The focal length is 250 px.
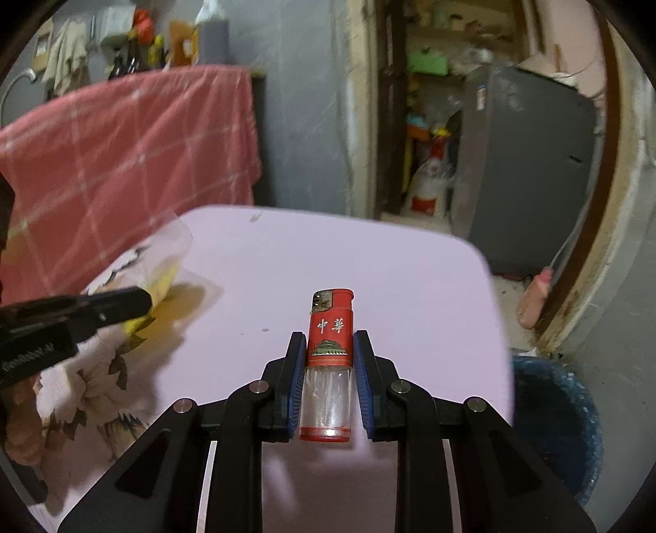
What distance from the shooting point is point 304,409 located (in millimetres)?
97

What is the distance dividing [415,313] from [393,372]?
103 mm

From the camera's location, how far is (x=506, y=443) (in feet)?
0.148

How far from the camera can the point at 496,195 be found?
0.720 metres

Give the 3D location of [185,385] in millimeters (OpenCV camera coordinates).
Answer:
(-91, 73, 135)

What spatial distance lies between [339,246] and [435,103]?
1.552m

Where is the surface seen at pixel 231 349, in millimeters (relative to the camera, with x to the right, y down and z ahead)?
(-65, 53, 160)

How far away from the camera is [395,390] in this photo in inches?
2.90

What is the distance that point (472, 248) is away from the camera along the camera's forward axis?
247 millimetres

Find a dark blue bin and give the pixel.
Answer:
[562,422]

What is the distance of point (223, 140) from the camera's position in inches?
16.34

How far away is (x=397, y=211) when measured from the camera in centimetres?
136.2

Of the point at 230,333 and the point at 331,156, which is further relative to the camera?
the point at 331,156

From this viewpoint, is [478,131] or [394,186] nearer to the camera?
[478,131]

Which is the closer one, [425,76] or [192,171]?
[192,171]

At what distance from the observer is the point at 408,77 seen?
1.032 meters

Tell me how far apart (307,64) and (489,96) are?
59.4 centimetres

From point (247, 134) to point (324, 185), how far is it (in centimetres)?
22.3

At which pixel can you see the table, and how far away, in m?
(410,270), 0.222 m
